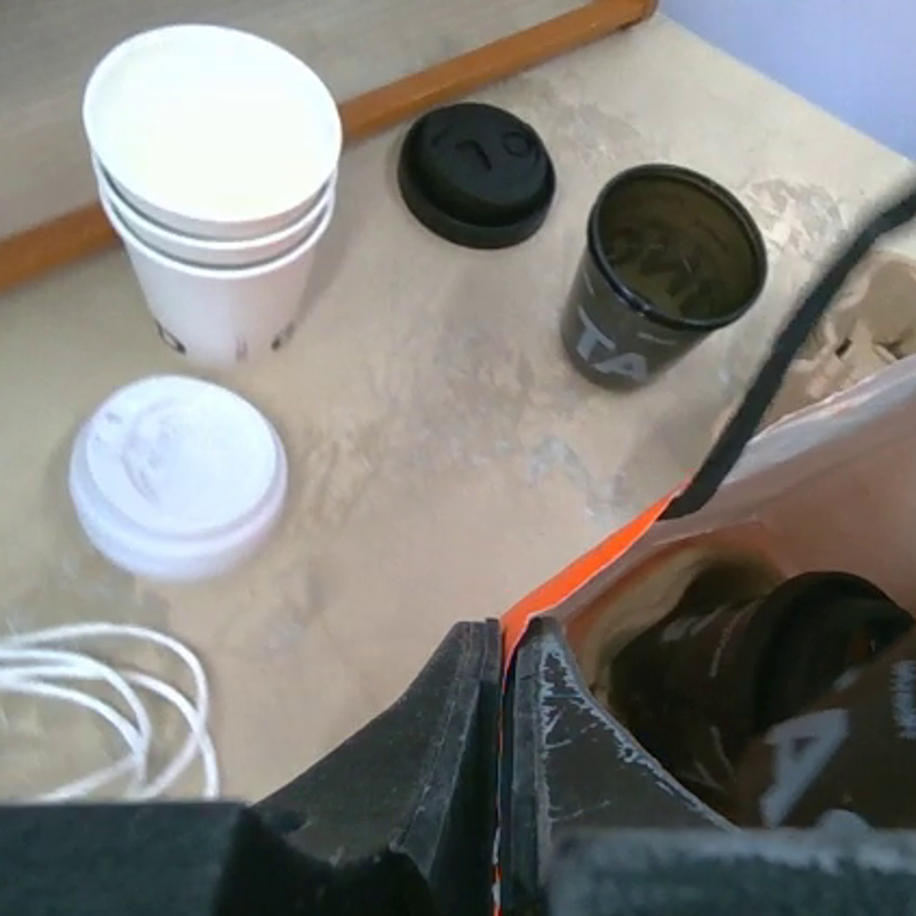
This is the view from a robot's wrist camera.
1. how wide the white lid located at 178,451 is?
~8.7 cm
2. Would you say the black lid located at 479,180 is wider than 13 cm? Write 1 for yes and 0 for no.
0
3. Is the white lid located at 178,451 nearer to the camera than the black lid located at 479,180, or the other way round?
the white lid
